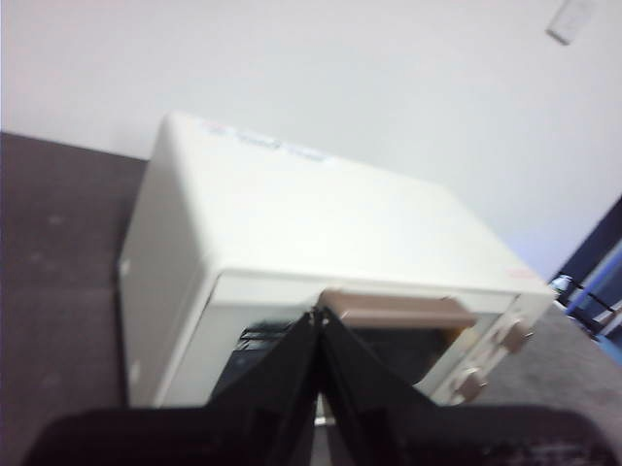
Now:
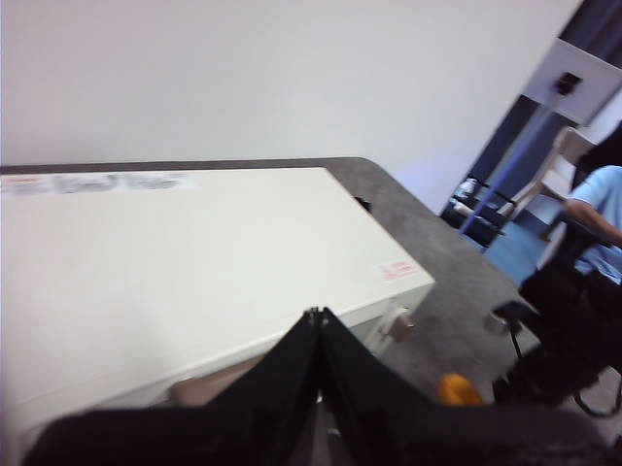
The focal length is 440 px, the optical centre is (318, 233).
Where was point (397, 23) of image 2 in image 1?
[515, 93]
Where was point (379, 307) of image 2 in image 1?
[502, 301]
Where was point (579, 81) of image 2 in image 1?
out of view
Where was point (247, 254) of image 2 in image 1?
[383, 221]
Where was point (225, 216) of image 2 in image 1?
[364, 192]
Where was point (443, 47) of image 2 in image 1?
[557, 124]
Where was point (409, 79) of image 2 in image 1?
[519, 149]
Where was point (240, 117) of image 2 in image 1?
[357, 156]
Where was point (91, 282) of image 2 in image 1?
[264, 197]
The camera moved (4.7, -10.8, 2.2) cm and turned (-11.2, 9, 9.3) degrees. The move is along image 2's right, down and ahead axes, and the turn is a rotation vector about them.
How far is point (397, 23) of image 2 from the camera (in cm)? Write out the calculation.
Same point in image 1: (515, 93)
Lens distortion: small
Without the rotation = (515, 93) rotated by (11.2, -9, -9.3) degrees = (418, -25)
Disparity in y = -25 − 23 = -48 px
Pixels from centre = -25 − 233 = -258 px
Depth = (focal length × move down − pixels from centre × move ahead) ÷ disparity = (440 × (-10.8) − (-258) × 2.2) ÷ (-48) = (-4752 − (-567.6)) ÷ (-48) = -4184.4 ÷ (-48) = 87.2 cm
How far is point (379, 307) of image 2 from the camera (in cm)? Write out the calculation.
Same point in image 1: (502, 301)
Lens distortion: small
Without the rotation = (502, 301) rotated by (11.2, -9, -9.3) degrees = (426, 190)
Disparity in y = 190 − 307 = -117 px
Pixels from centre = 190 − 233 = -43 px
Depth = (focal length × move down − pixels from centre × move ahead) ÷ disparity = (440 × (-10.8) − (-43) × 2.2) ÷ (-117) = (-4752 − (-94.6)) ÷ (-117) = -4657.4 ÷ (-117) = 39.8 cm
